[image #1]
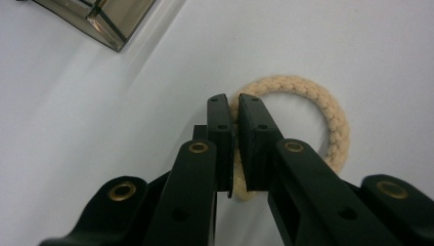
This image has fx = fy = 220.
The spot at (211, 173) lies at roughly 5.7 cm from the camera.
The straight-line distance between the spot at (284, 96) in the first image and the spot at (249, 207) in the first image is 5.8 cm.
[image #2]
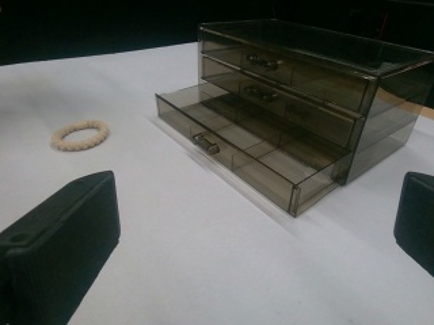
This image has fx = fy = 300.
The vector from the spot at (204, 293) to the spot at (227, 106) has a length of 24.0 cm.
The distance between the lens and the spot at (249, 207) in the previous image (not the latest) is 10.6 cm.
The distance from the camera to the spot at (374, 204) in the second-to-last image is 5.3 cm.
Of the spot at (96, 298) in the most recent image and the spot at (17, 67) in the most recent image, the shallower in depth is the spot at (96, 298) in the most recent image.
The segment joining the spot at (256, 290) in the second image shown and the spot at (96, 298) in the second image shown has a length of 9.6 cm.
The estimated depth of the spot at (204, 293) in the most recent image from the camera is 17.9 cm.
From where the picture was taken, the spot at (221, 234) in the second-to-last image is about 10.5 cm away.
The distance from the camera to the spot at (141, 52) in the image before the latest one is 12.1 cm.
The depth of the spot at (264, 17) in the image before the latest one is 12.1 cm.
